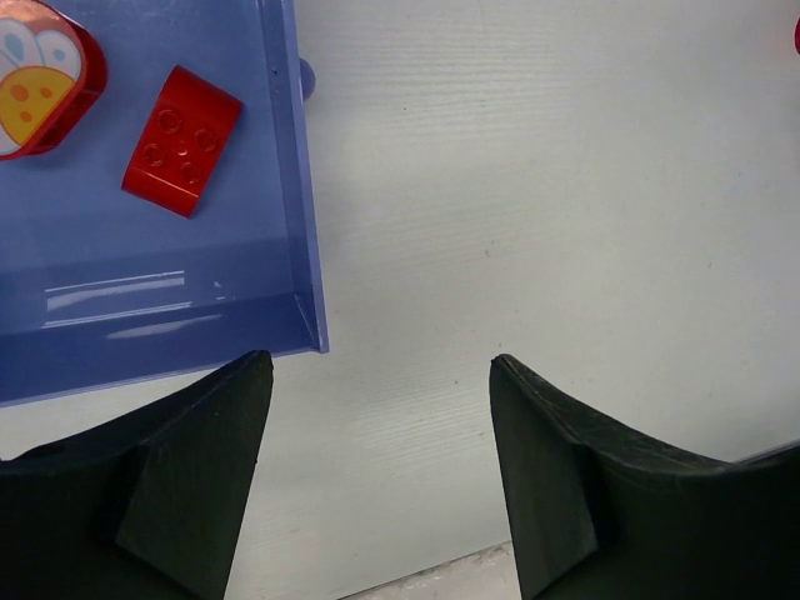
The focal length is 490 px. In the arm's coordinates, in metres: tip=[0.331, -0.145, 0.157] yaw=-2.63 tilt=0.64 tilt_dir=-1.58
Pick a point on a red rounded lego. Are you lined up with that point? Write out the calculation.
Red rounded lego: pixel (193, 118)
Going straight down, the gripper lands at: (330, 301)
Error right in the picture ≈ -0.046 m
Error up in the picture ≈ 0.073 m
Picture right, in the arm's axes = (cos(yaw), sin(yaw)) = (cos(-2.63), sin(-2.63)) = (-0.872, -0.490)
Picture up, in the arm's axes = (-sin(yaw), cos(yaw)) = (0.490, -0.872)
Move = error right * picture right + error up * picture up = -0.046 * (-0.872, -0.490) + 0.073 * (0.490, -0.872) = (0.076, -0.041) m
New position = tip + move = (0.331, -0.145) + (0.076, -0.041) = (0.407, -0.186) m
Distance to move = sqrt(0.076^2 + (-0.041)^2) = 0.086 m
Lined up (within 0.02 m)? 0.086 >= 0.02, so no
